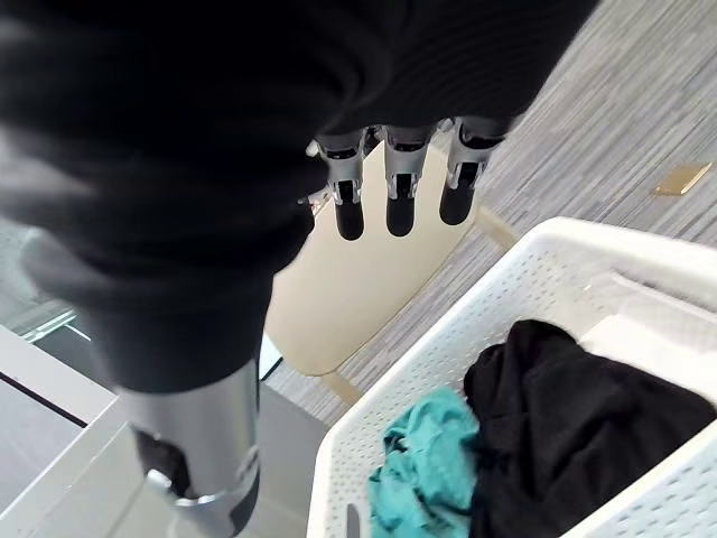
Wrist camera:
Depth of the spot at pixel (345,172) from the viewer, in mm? 153 millimetres
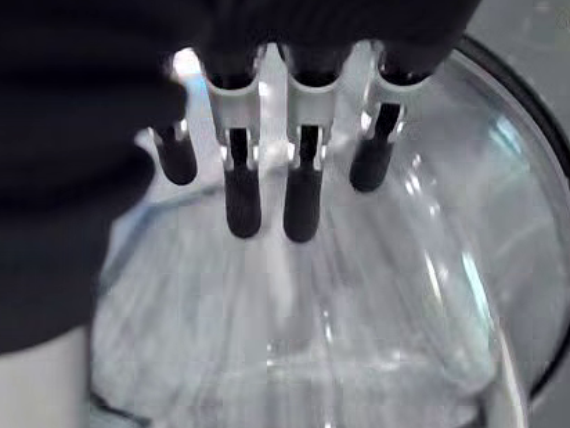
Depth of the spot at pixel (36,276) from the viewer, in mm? 64 millimetres
